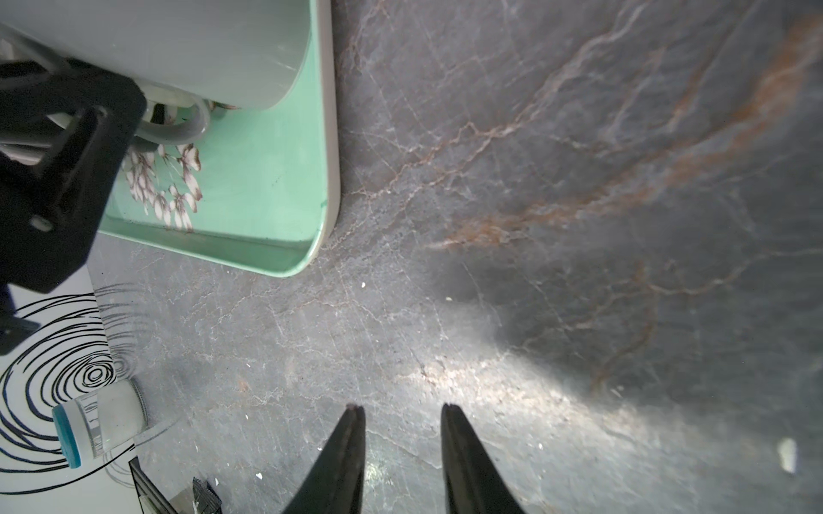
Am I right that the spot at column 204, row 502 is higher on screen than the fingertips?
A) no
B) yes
A
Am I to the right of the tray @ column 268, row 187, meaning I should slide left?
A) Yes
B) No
A
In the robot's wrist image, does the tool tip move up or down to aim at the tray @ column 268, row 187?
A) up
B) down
A
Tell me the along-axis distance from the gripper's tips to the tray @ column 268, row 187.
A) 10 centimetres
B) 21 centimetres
A
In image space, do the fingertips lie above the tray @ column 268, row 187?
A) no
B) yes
A
